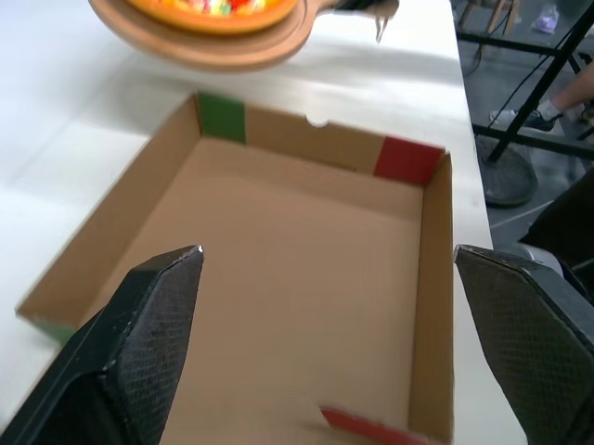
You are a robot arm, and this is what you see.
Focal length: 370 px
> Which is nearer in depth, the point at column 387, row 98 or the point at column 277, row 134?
the point at column 277, row 134
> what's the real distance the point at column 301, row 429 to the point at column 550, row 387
approximately 0.177 m
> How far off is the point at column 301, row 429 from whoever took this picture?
approximately 0.210 m
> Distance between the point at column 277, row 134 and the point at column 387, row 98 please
approximately 0.166 m
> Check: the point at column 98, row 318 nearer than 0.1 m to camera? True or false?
true
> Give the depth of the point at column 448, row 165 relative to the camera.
approximately 0.286 m
